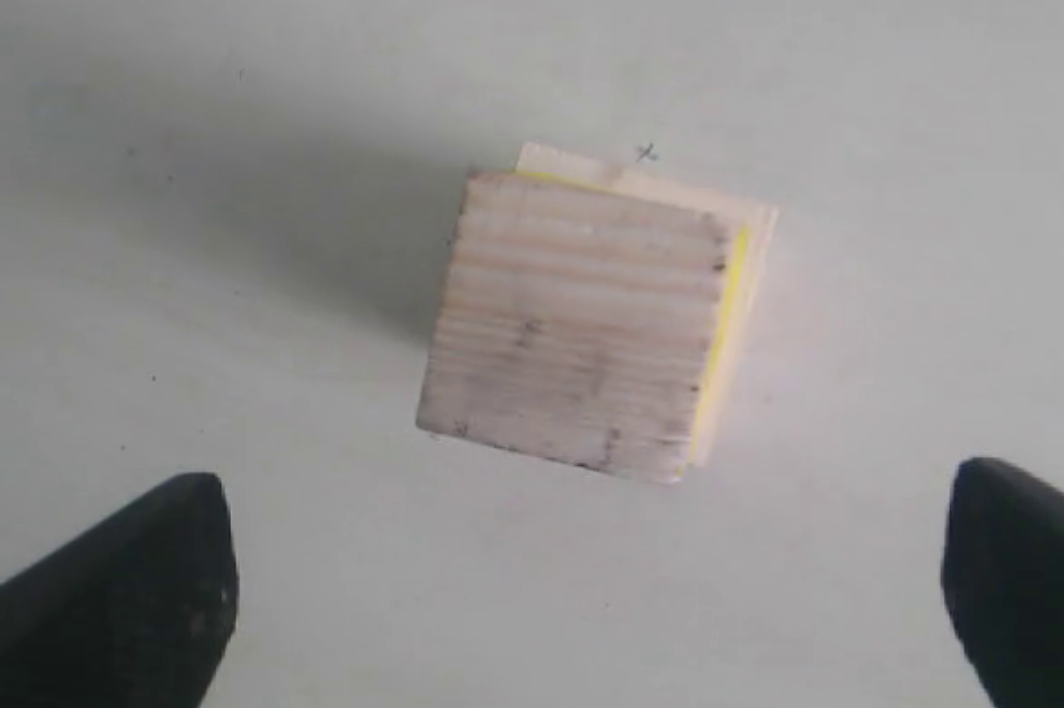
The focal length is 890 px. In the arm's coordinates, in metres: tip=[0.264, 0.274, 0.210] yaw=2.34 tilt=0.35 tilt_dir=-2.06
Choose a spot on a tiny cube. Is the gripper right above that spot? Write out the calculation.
Tiny cube: at (603, 282)
Spot straight below the gripper: (608, 464)
Offset right in the image ≈ -0.002 m
Offset up in the image ≈ 0.032 m
Image right, in the arm's axes = (cos(yaw), sin(yaw)) = (cos(2.34), sin(2.34)) = (-0.696, 0.718)
Image up, in the arm's axes = (-sin(yaw), cos(yaw)) = (-0.718, -0.696)
Move = offset right × image right + offset up × image up = -0.002 × (-0.696, 0.718) + 0.032 × (-0.718, -0.696) = (-0.022, -0.024) m
New position = tip + move = (0.264, 0.274) + (-0.022, -0.024) = (0.242, 0.250) m
Length of the move = √((-0.022)² + (-0.024)²) = 0.033 m
Lined up (within 0.02 m)? 0.033 ≥ 0.02, so no
